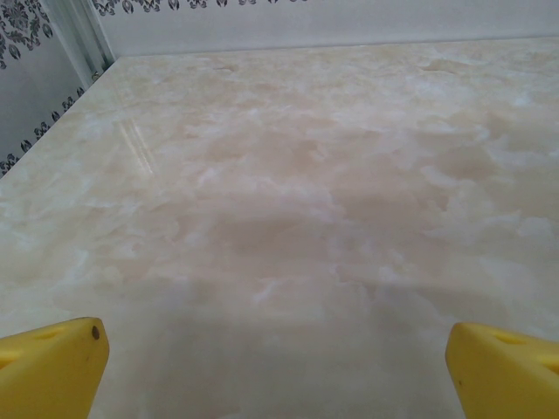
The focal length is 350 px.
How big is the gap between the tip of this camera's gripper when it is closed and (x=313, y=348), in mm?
71

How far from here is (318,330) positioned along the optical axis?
16.2 centimetres

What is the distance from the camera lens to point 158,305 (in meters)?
0.180

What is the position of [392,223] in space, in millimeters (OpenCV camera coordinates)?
(70, 7, 201)

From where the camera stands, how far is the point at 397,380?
0.472 feet

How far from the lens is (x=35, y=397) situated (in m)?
0.069

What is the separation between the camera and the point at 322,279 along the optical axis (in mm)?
180

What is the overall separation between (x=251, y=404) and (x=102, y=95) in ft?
1.106

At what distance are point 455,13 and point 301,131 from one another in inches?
9.95

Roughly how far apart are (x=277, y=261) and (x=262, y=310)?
30 mm

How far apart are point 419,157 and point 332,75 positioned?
14.1 centimetres

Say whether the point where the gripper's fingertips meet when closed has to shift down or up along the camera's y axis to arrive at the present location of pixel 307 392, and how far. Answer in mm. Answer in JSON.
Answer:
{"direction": "down", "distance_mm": 42}

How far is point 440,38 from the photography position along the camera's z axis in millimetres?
376

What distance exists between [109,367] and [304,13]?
15.55 inches

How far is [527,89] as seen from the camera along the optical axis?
28.3cm

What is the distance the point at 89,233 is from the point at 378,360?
187mm

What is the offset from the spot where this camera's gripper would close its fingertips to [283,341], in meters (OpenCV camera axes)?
(0.004, 0.026, 0.066)

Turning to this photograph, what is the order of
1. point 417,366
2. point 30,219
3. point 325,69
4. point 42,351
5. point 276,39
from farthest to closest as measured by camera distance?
point 276,39 → point 325,69 → point 30,219 → point 417,366 → point 42,351

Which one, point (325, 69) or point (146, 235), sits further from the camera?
point (325, 69)

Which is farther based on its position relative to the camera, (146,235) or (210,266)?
(146,235)

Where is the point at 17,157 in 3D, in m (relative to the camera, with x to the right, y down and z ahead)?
(-0.272, -0.058, 0.361)

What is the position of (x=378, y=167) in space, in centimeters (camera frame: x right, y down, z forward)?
(7.2, -3.1, 23.6)

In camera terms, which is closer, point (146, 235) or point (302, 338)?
point (302, 338)

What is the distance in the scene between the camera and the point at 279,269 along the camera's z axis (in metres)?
0.187

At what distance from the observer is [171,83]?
1.173ft

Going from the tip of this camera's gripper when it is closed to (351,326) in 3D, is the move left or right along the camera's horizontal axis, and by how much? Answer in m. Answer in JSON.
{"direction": "right", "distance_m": 0.036}

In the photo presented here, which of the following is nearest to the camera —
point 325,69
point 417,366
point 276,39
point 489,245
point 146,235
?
point 417,366
